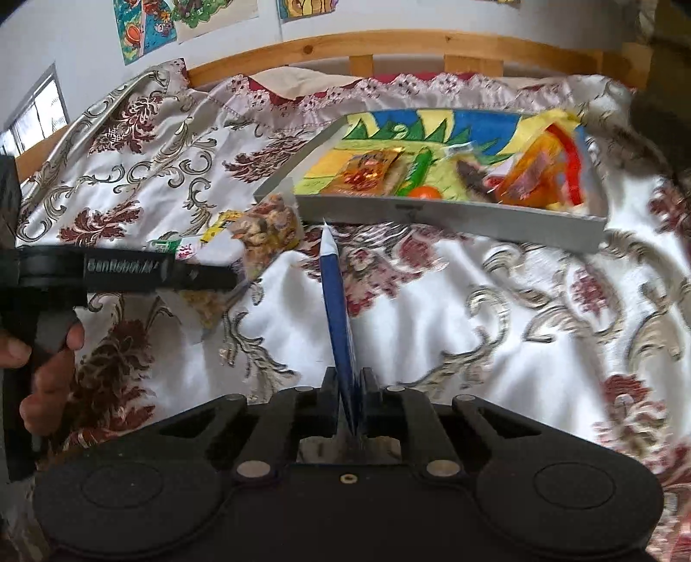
The camera sees pixel (x=316, y=307) at a depth of 0.224 metres.
The real-world distance between pixel (x=371, y=228) and pixel (x=468, y=374) is approximately 0.142 metres.
In camera coordinates, pixel (x=388, y=478) has a depth of 0.054 metres.
From the look of it, pixel (x=371, y=228) is 0.259 metres from the camera.
